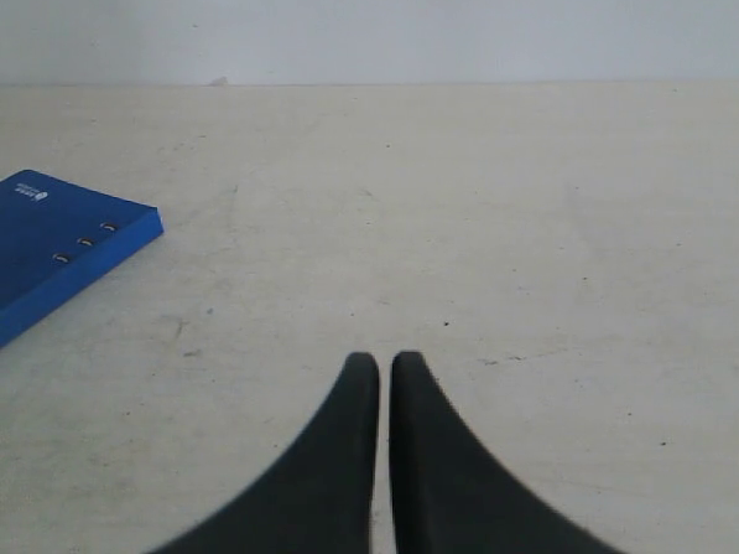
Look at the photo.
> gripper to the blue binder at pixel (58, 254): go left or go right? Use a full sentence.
Relative to the end effector, the blue binder at pixel (58, 254) falls on the left.
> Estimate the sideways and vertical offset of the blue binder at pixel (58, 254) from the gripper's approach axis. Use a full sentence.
It's 0.208 m to the left and 0.077 m down in the gripper's frame.
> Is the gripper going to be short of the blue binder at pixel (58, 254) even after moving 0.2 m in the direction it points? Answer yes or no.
Yes
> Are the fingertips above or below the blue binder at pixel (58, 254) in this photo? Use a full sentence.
In the photo, the fingertips are below the blue binder at pixel (58, 254).
